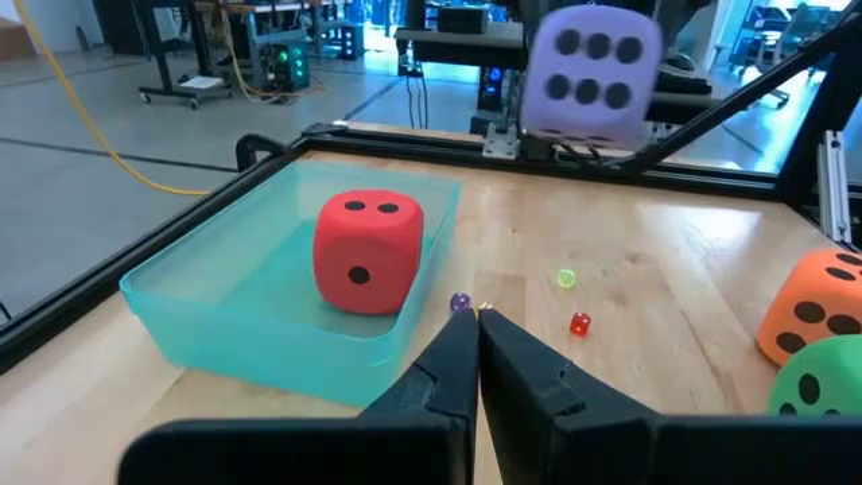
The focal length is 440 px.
To get to the green die at (818, 383) in this view, which way must the teal tray at (237, 317) slide, left or right?
Right.
Left or right: which way does the red die at (369, 221) travel to reach the teal tray at (237, 317) in this shot?
Left.
Is the purple die at (459, 297) out of reach for the gripper fingertips if they can only go 490 millimetres in a straight line?
No.
Using the purple die at (459, 297) as the baseline, is the green die at (818, 383) closer to the camera or farther from it?
Closer.
Take the green die at (818, 383) as the reference point: in the frame, is the purple die at (459, 297) up or down from it?
Up.
To put the red die at (369, 221) at the purple die at (459, 297), which way in the frame must it move? Answer with up or down.
Down.
Along the gripper's pointing axis, does a displacement of 80 millimetres bring the fingertips beyond the plane level with the teal tray at (237, 317)?
No.
